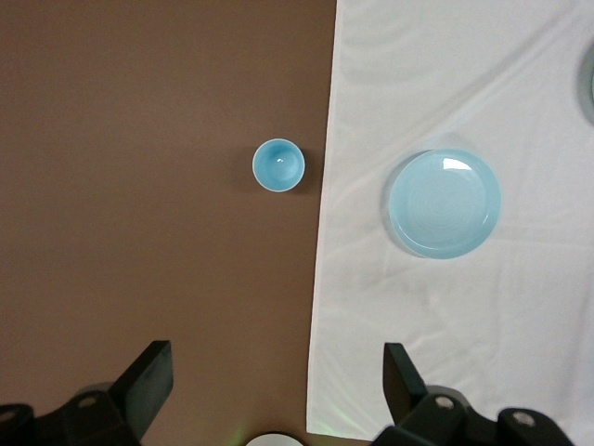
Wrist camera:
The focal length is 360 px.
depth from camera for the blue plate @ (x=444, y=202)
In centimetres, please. 60.7 centimeters
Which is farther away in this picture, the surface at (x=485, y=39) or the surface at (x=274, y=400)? the surface at (x=274, y=400)
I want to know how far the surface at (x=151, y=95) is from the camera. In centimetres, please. 59.8 centimeters
